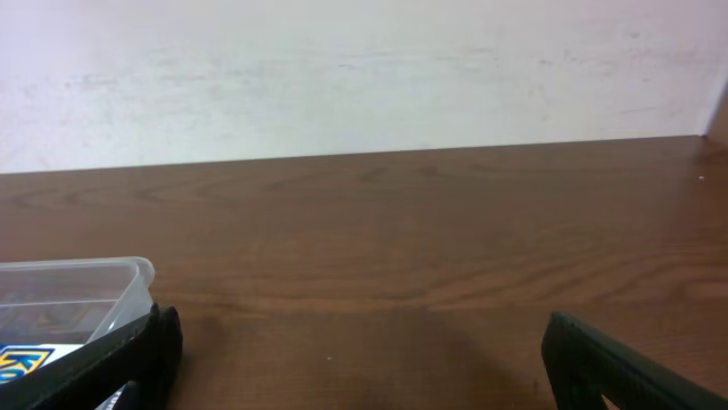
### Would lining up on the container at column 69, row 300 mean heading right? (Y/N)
N.

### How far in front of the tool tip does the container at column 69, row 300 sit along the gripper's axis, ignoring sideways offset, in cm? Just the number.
13.5

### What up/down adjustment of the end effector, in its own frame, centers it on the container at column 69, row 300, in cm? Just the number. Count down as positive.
10.0

